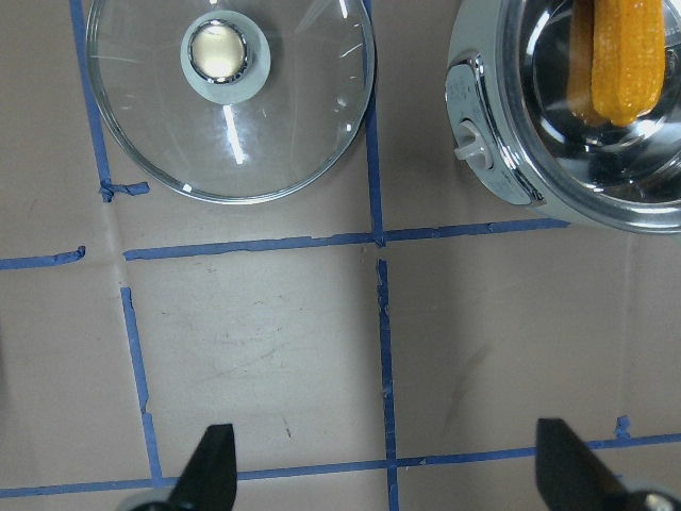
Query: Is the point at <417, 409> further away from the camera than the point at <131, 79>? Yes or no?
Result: yes
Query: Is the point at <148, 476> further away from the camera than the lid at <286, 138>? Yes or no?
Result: yes
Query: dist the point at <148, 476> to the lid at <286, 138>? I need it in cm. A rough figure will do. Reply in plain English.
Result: They're about 37 cm apart.
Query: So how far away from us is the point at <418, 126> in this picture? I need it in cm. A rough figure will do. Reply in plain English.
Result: It's roughly 44 cm from the lens.
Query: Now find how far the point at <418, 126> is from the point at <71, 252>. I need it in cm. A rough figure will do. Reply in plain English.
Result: About 34 cm apart.
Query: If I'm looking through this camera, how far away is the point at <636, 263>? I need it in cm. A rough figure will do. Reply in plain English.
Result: Somewhere near 47 cm.
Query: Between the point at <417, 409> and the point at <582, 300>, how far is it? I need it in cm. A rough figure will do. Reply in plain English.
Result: Somewhere around 19 cm.
